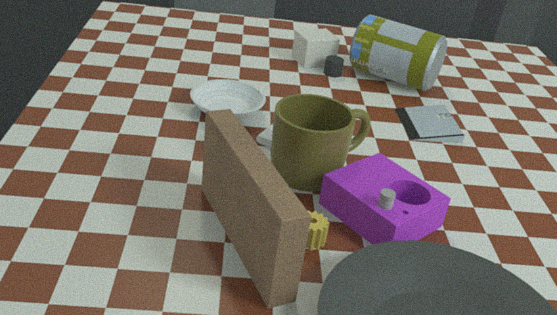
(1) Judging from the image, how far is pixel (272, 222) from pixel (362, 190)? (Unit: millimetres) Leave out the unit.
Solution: 139
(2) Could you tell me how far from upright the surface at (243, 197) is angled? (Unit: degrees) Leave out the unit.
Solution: 0
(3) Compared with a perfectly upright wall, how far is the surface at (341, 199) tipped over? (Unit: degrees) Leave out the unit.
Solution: 0
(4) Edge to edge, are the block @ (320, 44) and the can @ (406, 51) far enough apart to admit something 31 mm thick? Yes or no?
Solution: No
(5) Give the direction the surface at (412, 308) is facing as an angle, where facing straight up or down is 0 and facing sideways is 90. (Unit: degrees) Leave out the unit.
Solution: 0
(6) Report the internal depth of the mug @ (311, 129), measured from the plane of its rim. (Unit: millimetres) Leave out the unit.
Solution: 63
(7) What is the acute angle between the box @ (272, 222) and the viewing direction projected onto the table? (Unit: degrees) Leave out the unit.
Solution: 29
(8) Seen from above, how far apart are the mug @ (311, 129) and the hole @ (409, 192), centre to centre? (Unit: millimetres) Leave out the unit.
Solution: 107
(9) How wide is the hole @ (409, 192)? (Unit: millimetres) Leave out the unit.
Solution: 37
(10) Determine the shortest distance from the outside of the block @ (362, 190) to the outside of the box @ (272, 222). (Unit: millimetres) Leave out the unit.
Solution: 74
